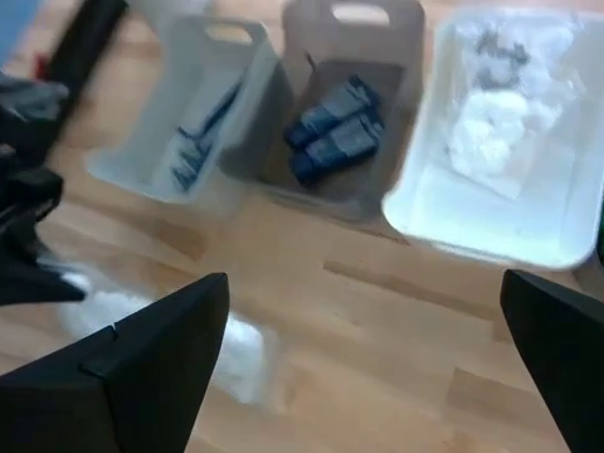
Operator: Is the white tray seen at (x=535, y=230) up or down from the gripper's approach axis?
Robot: down
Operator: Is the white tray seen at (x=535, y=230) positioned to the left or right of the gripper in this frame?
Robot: right
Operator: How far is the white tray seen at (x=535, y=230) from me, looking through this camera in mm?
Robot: 342 millimetres
